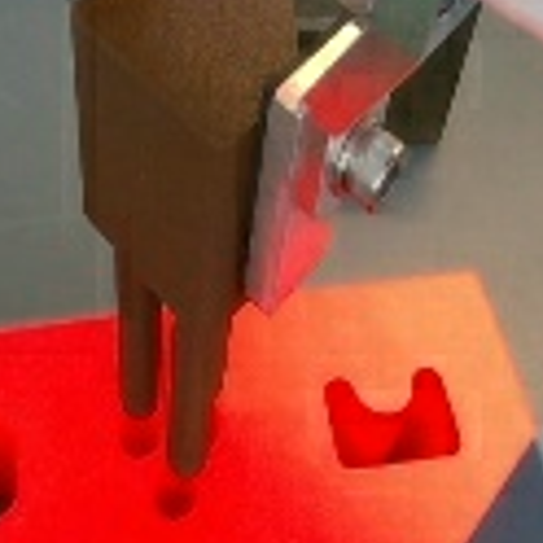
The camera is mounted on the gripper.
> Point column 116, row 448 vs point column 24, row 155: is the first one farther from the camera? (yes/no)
no
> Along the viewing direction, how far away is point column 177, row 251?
13.0 cm
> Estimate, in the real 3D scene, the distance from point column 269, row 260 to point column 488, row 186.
27.0 cm
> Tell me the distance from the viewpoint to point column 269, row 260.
12.7 cm
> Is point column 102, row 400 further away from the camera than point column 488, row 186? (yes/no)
no
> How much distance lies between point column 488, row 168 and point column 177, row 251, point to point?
28.3 cm
